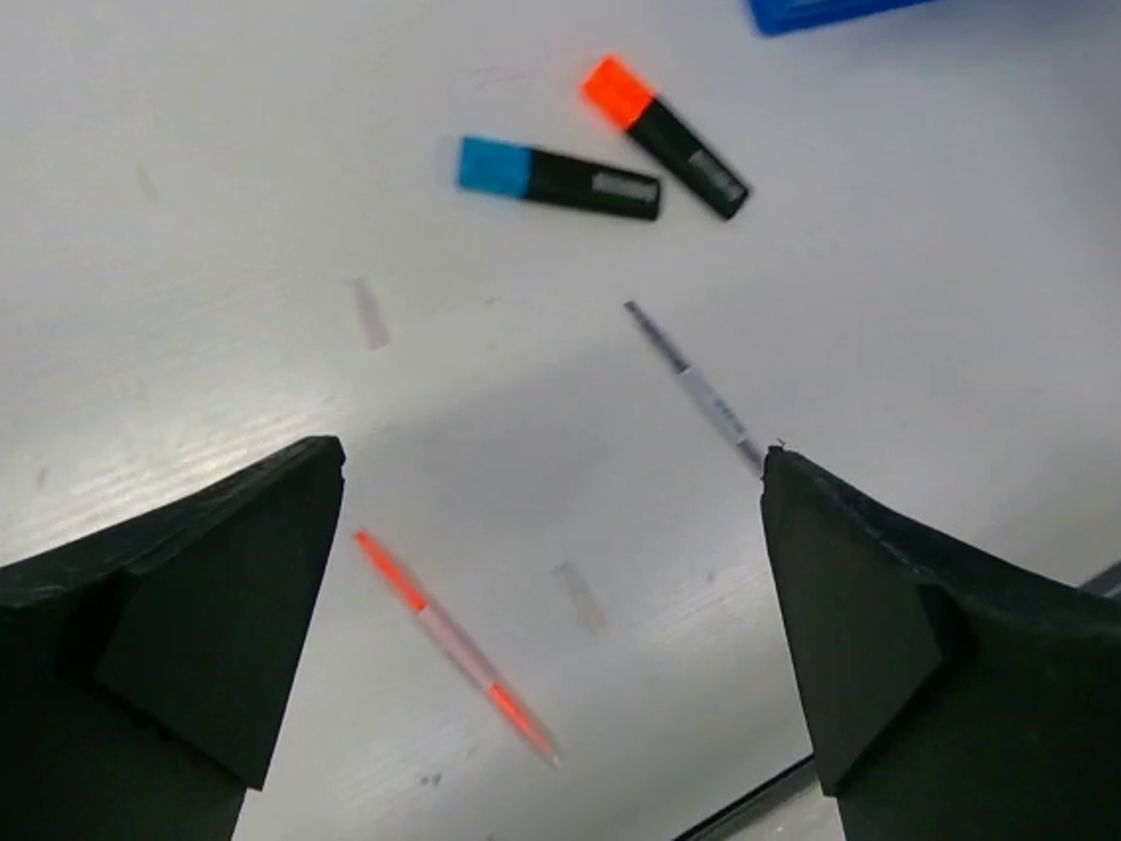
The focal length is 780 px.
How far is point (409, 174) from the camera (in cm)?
37.4
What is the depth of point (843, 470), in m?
0.427
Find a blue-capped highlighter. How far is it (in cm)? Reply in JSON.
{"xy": [553, 174], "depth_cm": 37.9}
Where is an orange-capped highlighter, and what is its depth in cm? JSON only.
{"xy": [668, 135], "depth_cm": 40.1}
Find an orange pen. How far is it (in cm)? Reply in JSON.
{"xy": [458, 644], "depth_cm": 36.0}
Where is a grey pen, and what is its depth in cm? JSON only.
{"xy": [693, 389], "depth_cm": 40.6}
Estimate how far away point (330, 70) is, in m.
0.369
